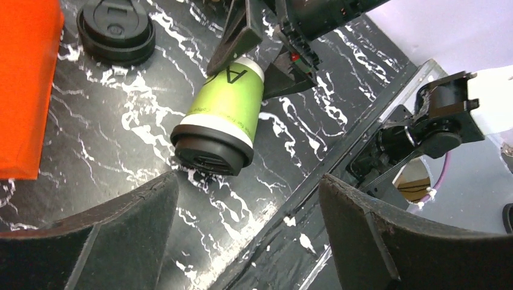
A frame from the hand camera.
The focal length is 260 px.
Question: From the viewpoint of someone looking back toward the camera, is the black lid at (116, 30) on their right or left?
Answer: right

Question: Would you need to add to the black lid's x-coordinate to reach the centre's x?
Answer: yes

